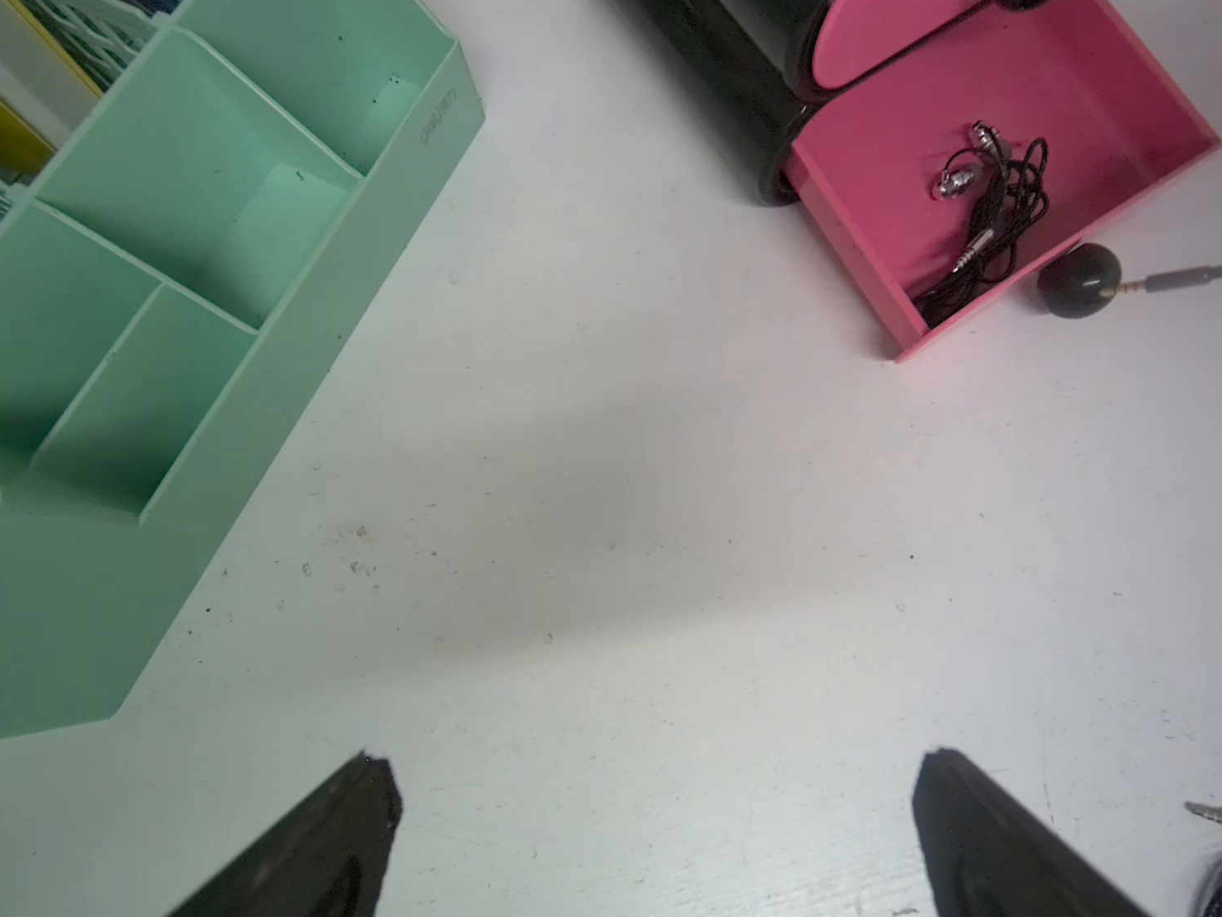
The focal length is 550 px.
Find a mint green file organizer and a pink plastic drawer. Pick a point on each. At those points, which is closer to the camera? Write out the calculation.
Mint green file organizer: pixel (100, 384), depth ≈ 20.1 cm
Pink plastic drawer: pixel (1050, 72), depth ≈ 28.7 cm
Compare the depths: 20.1 < 28.7
Closer: mint green file organizer
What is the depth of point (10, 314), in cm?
18.9
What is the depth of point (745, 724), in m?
0.23
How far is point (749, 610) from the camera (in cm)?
24.1
